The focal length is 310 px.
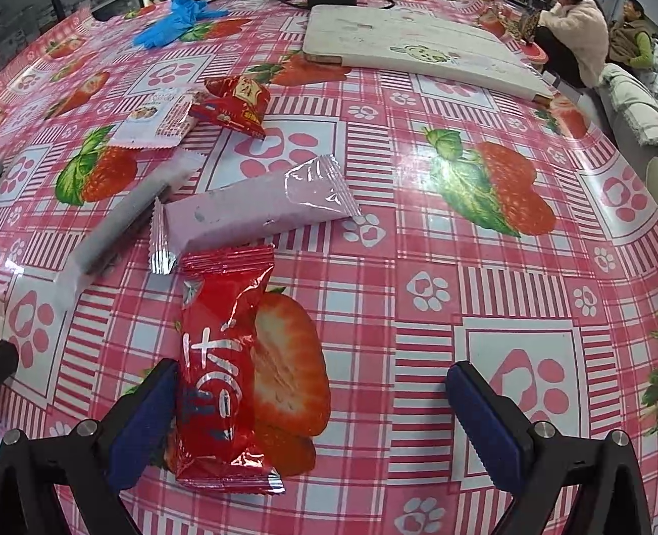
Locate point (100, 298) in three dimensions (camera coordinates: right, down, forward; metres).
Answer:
(-0.108, 0.014, 0.119)

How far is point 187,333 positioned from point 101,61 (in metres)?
0.424

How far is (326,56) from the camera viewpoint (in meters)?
0.211

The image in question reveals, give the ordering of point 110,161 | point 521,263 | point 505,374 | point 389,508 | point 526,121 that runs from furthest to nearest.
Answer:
point 526,121, point 110,161, point 521,263, point 505,374, point 389,508

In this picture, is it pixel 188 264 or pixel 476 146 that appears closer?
pixel 188 264

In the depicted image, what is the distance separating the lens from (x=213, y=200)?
0.423 ft

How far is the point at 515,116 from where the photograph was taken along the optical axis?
0.661 feet

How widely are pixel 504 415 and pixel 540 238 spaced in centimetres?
11.5

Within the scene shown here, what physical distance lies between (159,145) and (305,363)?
14.1 centimetres

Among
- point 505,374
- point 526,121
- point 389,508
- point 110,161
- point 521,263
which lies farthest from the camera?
point 526,121

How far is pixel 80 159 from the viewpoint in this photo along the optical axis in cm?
16.4

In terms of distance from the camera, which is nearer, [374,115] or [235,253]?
[235,253]

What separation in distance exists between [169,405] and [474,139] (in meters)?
0.220

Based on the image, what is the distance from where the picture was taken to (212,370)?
8.9cm

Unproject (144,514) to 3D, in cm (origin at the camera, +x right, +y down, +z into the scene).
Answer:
(-7.1, 9.7, 7.7)

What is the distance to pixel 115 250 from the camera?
124 millimetres

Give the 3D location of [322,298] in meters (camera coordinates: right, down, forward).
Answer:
(-0.002, 0.013, 0.125)

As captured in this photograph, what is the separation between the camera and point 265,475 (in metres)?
0.080

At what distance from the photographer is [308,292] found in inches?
4.95

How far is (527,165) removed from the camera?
172 millimetres

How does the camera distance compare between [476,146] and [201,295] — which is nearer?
[201,295]

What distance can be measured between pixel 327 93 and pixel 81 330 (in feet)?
0.682

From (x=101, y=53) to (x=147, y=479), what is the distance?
511 millimetres
